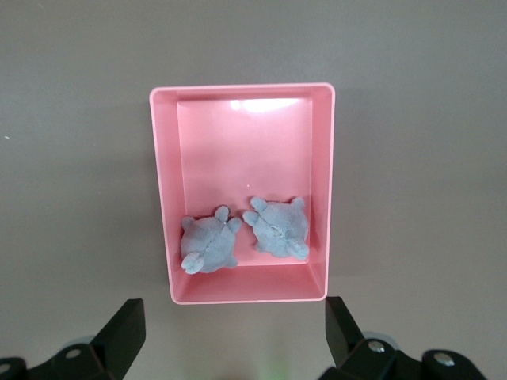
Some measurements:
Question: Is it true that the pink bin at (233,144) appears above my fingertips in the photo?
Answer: Yes.

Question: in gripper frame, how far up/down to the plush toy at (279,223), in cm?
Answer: The up/down offset of the plush toy at (279,223) from the tool axis, in the gripper frame, is 3.0 cm down.

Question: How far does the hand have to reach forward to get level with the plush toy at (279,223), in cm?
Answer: The forward offset of the plush toy at (279,223) from the gripper's fingertips along the tool axis is 32.5 cm.

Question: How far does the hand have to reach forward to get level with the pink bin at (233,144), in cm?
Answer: The forward offset of the pink bin at (233,144) from the gripper's fingertips along the tool axis is 36.5 cm.

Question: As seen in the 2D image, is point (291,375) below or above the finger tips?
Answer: In the 2D image, point (291,375) is below the finger tips.

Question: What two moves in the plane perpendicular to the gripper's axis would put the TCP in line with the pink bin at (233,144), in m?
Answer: The alignment correction needed for the pink bin at (233,144) in the gripper's frame is 0.023 m left and 0.097 m up.

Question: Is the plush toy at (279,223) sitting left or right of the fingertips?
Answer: Measured against the claw, the plush toy at (279,223) lies right.

